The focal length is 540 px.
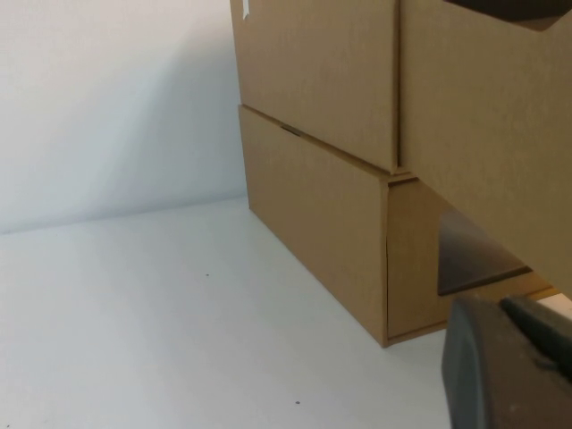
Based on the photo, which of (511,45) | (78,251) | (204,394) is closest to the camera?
(511,45)

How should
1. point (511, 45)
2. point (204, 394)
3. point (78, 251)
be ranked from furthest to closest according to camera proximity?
point (78, 251) > point (204, 394) > point (511, 45)

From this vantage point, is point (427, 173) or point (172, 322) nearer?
point (427, 173)

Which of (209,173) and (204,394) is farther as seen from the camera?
(209,173)

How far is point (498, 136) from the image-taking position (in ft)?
0.852

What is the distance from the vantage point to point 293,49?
45.5cm

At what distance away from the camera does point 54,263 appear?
57.5 centimetres

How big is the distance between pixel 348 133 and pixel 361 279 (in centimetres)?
10.9

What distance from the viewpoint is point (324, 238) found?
0.459 m

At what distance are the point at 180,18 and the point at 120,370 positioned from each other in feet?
1.343

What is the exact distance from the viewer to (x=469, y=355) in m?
0.098

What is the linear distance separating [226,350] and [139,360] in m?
0.064

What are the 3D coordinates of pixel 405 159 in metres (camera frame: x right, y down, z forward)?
(0.073, -0.038, 0.340)

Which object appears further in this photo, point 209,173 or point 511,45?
point 209,173

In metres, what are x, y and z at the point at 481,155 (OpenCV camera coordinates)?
(0.097, -0.032, 0.274)

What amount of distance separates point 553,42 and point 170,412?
0.293 meters

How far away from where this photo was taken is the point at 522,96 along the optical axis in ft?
0.790

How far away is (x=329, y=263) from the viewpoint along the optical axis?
462mm

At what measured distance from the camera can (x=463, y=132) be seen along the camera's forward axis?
28.3cm

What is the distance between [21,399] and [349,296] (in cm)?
24.7

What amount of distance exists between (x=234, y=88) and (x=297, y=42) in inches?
9.26

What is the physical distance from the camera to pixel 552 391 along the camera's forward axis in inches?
3.14

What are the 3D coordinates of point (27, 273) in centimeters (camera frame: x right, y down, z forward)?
(-26.6, 5.5, 55.9)
